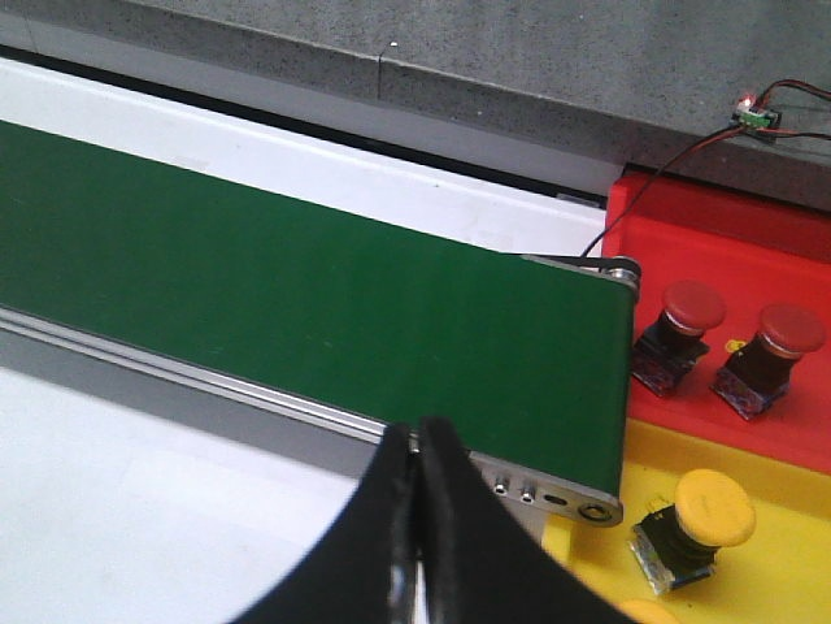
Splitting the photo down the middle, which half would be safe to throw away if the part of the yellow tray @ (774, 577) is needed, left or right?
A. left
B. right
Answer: A. left
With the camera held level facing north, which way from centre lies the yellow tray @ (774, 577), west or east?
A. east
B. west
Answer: A. east
